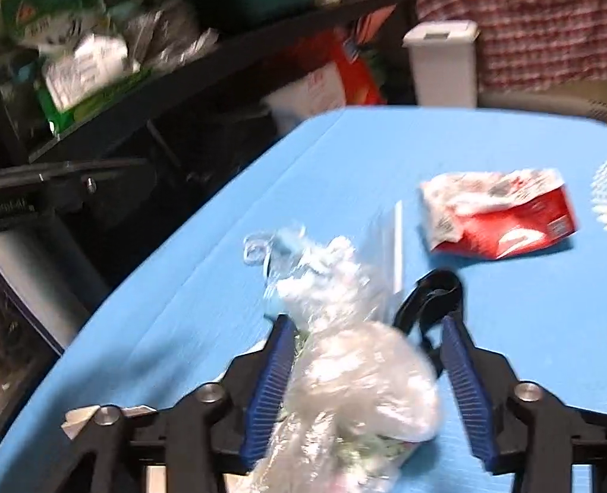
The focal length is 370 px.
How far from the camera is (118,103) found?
1.020 feet

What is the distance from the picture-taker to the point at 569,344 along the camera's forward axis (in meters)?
0.165

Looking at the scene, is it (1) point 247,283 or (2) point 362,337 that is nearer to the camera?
(2) point 362,337

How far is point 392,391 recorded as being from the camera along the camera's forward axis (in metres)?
0.136

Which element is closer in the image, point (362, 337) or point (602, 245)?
point (362, 337)

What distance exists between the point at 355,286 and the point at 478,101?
115.0cm

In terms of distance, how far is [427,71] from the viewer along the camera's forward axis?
86.7 centimetres

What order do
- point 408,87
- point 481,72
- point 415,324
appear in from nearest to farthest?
1. point 415,324
2. point 481,72
3. point 408,87

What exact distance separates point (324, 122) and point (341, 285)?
36.8 centimetres

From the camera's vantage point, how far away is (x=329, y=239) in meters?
0.301

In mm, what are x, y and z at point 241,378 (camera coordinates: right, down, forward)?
(-17, 34, 89)

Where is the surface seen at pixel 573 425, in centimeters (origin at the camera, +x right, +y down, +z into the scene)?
(5.8, 4.2, 5.8)

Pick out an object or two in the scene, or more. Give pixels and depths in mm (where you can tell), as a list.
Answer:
- blue table cover (576, 321): 173 mm
- crumpled clear plastic bag (350, 392)

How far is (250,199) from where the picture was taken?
390 millimetres

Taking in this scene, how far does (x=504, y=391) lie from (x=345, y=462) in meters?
0.076

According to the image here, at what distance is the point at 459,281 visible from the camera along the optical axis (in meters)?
0.197

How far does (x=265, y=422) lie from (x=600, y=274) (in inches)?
9.32

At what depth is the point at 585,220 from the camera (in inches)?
9.00
